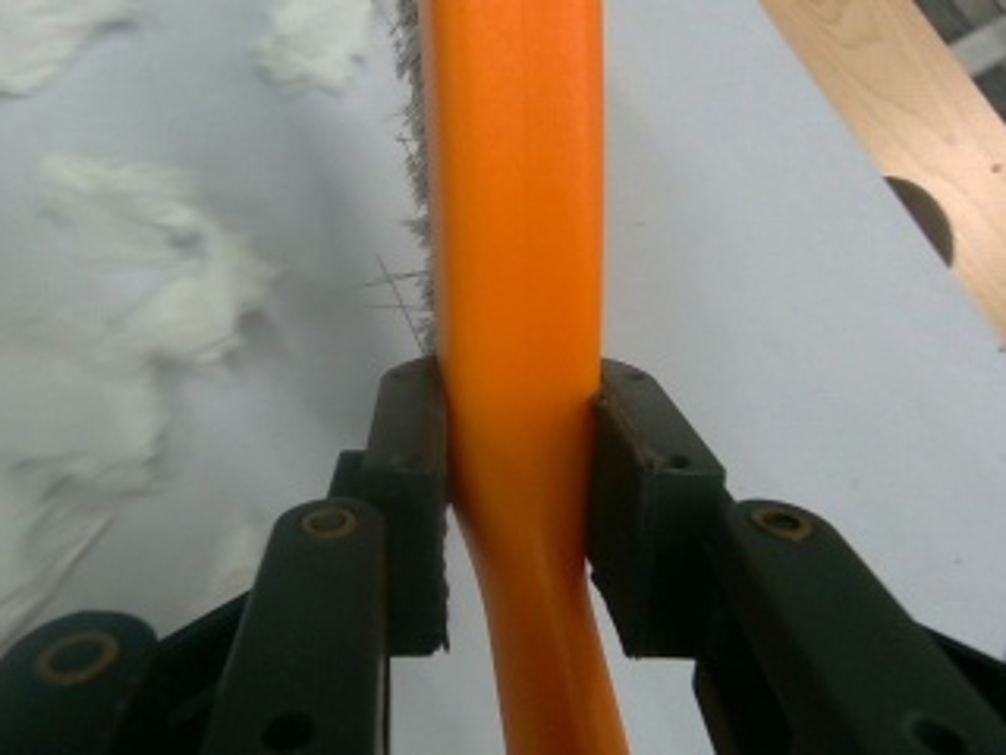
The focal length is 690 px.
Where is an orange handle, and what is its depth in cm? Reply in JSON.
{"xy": [510, 51], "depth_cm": 8.0}
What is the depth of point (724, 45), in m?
0.252
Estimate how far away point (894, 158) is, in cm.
28.6
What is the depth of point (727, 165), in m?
0.241
